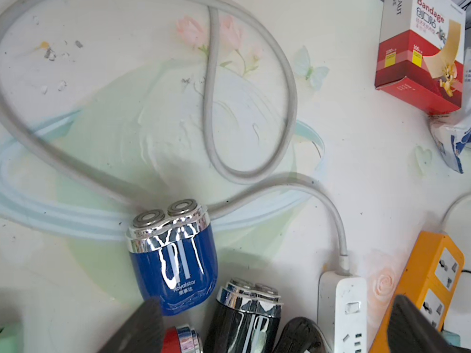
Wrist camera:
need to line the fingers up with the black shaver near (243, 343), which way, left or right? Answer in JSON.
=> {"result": "left"}
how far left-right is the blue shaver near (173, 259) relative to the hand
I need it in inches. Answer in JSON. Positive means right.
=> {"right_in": -2.8}
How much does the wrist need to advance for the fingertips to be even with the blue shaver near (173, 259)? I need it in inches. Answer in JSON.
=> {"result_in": 3.8}
